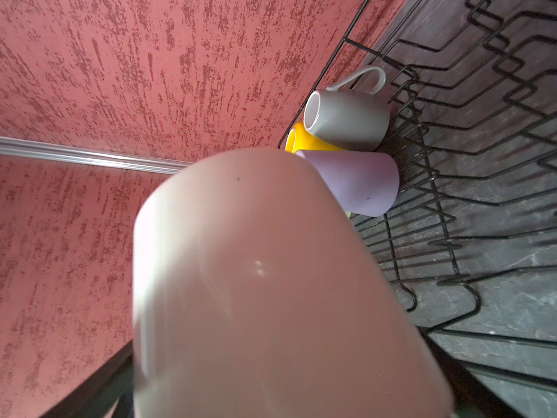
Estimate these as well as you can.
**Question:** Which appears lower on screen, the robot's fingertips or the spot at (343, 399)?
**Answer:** the spot at (343, 399)

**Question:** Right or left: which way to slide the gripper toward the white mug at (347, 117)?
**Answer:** right

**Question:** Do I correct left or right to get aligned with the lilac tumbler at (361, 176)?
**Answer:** right

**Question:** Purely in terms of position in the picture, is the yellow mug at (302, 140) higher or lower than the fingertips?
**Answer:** higher

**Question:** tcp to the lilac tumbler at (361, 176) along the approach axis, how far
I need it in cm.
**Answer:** 21.3 centimeters

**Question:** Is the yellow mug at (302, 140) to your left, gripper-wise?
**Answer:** no

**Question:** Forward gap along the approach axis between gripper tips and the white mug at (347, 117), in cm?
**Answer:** 27.0 centimeters

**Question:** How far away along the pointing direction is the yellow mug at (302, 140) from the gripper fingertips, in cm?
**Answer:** 32.9 centimeters

